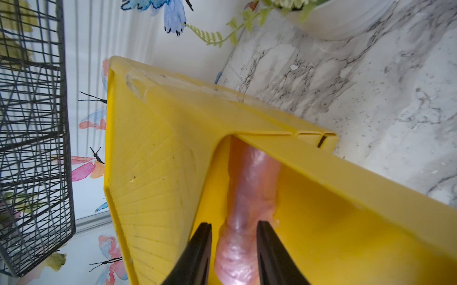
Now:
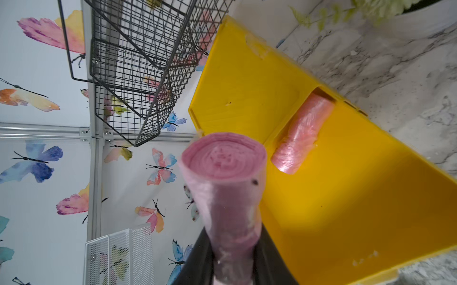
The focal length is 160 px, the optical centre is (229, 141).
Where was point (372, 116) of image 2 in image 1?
[341, 132]
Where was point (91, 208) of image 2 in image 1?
out of view
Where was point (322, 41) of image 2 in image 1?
[258, 64]
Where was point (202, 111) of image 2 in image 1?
[116, 191]
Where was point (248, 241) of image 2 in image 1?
moved
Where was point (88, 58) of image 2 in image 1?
out of view
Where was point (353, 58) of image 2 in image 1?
[296, 72]
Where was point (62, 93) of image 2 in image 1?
out of view
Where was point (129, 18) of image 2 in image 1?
out of view
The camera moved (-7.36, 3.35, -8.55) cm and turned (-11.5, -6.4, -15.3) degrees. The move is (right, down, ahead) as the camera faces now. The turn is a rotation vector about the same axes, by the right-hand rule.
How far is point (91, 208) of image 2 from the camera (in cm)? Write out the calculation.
Same point in image 1: out of view, so can't triangulate
Depth by eye: about 46.7 cm
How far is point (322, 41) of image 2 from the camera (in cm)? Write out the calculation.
Same point in image 1: (258, 64)
Lens distortion: small, but non-square pixels can throw off triangulation
Depth by eye: about 35.4 cm
